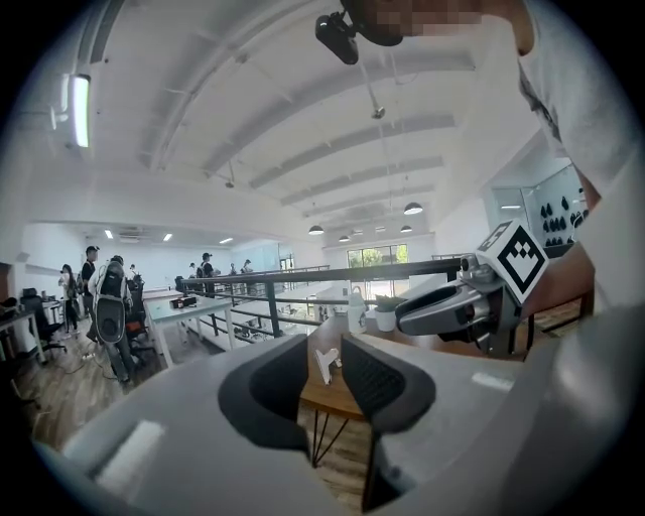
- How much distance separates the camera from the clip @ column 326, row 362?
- 17.2 in.
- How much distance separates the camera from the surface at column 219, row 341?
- 67.9 in.
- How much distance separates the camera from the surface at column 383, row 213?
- 217.1 in.
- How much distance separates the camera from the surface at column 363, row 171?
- 156.6 in.
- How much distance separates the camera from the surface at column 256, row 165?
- 131.0 in.
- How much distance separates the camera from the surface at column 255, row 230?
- 174.9 in.
